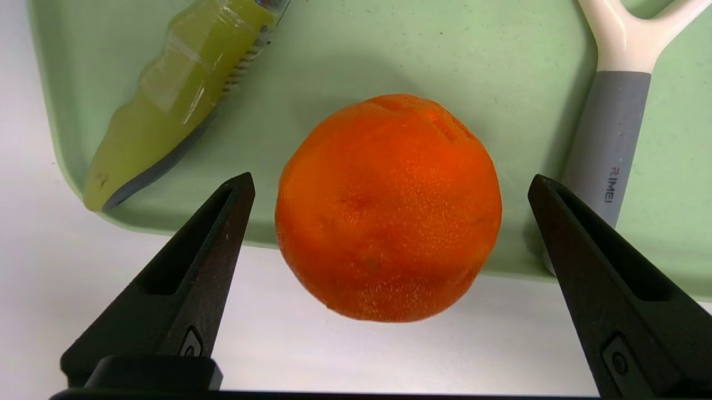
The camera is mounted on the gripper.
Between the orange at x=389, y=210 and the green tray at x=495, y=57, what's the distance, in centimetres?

9.3 cm

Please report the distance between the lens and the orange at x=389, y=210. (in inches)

3.7 in

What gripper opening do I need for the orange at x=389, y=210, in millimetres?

63 mm

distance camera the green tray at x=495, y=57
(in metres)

0.145 m

